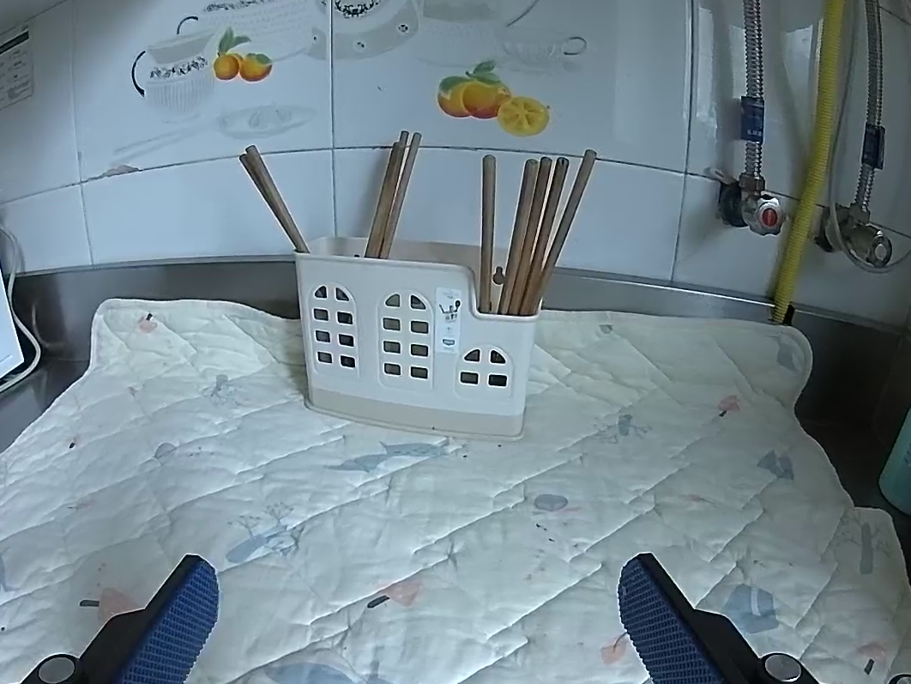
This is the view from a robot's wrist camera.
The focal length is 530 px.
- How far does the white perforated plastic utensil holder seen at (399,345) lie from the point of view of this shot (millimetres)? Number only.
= 406
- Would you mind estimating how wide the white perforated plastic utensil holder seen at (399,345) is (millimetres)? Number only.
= 186
